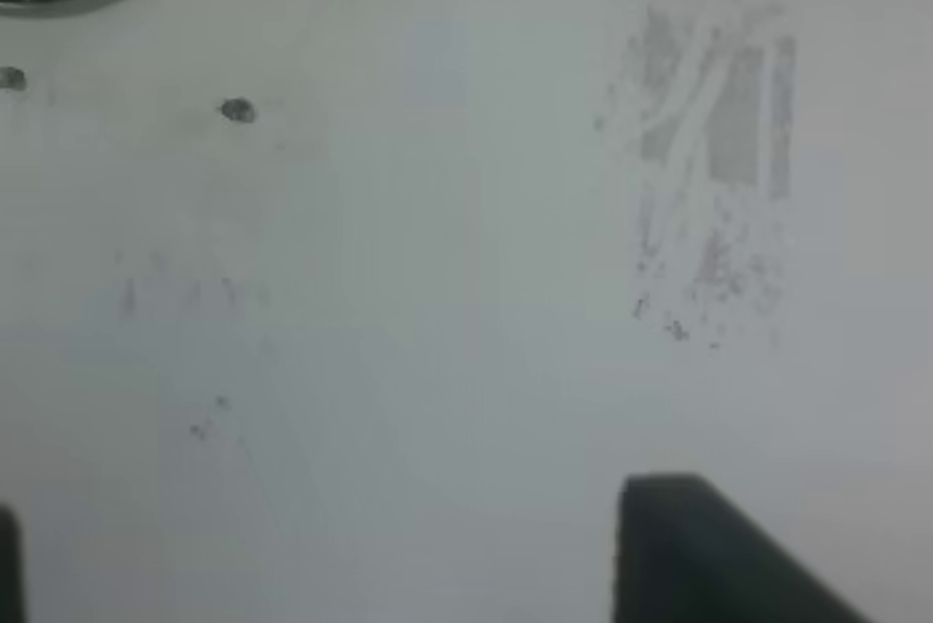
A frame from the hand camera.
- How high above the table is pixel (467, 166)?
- 0.0 cm
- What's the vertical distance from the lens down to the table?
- 35.1 cm
